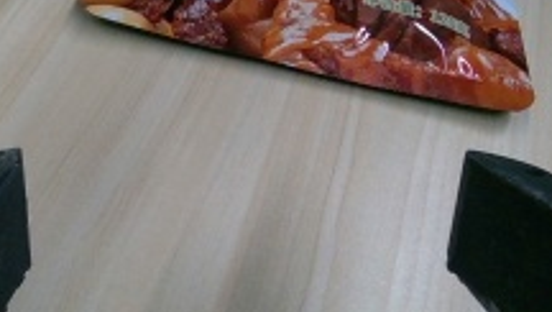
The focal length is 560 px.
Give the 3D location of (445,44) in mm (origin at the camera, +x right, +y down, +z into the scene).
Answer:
(59, -39, 206)

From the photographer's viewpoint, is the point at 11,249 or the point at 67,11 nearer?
the point at 11,249

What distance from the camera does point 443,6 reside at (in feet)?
0.706

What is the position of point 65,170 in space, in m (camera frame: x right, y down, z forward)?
(-0.064, 0.004, 0.160)

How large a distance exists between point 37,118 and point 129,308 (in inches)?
2.67

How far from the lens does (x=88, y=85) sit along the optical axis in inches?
6.99

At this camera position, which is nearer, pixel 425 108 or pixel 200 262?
pixel 200 262

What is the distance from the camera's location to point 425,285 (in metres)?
0.168

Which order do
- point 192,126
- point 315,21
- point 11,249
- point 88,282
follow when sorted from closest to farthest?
1. point 11,249
2. point 88,282
3. point 192,126
4. point 315,21

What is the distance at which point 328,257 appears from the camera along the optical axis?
0.545 ft

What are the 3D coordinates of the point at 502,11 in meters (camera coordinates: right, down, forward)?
(0.085, -0.055, 0.225)

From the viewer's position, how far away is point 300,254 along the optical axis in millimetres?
164

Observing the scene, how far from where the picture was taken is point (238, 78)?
0.632ft

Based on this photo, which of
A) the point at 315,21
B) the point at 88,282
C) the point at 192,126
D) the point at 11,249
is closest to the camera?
the point at 11,249

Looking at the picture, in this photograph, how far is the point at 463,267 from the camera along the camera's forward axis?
0.328 feet

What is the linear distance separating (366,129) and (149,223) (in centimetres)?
8.1

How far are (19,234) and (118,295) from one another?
6.6 centimetres

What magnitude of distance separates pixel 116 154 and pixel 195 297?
50 millimetres

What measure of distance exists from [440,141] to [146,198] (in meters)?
0.101

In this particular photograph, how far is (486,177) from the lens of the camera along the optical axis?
0.304 ft

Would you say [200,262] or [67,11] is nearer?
[200,262]

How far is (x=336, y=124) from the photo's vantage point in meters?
0.192

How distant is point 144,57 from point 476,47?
119 mm
